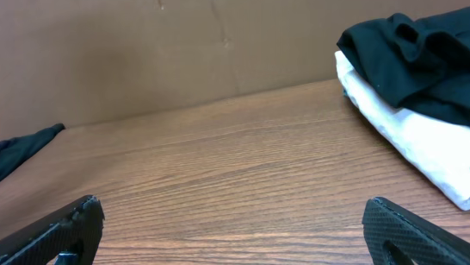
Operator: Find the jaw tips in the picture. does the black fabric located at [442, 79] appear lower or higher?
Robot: In the picture, the black fabric located at [442, 79] appears higher than the jaw tips.
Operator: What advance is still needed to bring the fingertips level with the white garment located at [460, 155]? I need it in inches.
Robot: 6.1 inches.
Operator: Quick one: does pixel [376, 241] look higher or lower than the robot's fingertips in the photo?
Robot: In the photo, pixel [376, 241] appears lower than the robot's fingertips.
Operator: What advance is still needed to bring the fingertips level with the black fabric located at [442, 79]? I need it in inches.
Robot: 8.6 inches.
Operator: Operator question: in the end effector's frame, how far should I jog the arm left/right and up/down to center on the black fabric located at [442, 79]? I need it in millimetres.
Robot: The gripper should go 230 millimetres right and 26 millimetres down.
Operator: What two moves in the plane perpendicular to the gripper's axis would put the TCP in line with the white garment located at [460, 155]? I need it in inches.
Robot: It's 8.7 inches right and 3.3 inches down.
